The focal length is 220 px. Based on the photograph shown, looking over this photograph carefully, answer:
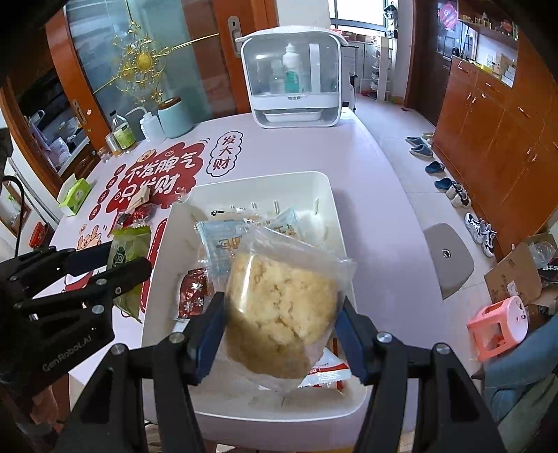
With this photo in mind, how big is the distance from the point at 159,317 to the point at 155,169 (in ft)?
1.59

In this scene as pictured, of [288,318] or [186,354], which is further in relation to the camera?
[288,318]

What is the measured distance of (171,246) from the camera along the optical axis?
287 mm

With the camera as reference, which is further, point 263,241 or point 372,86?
point 372,86

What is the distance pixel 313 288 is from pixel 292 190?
258mm

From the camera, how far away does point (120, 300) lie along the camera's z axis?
0.388ft

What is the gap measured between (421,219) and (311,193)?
123.8cm

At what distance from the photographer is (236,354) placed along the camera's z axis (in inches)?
4.10

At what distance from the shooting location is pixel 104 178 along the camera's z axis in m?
0.59

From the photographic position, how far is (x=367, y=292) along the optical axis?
11.20 inches

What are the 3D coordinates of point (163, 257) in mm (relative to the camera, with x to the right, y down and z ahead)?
(-161, 24, 265)

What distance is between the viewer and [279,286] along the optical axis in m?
0.10

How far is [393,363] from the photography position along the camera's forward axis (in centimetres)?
5.7

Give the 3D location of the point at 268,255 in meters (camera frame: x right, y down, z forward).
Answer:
(-0.005, 0.007, 0.100)

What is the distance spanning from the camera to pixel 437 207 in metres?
1.23

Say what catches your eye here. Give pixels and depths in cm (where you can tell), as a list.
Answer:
- bin (264, 179): 31.5 cm
- pink stool (498, 322)

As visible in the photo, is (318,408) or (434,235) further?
(434,235)

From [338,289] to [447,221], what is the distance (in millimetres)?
1578
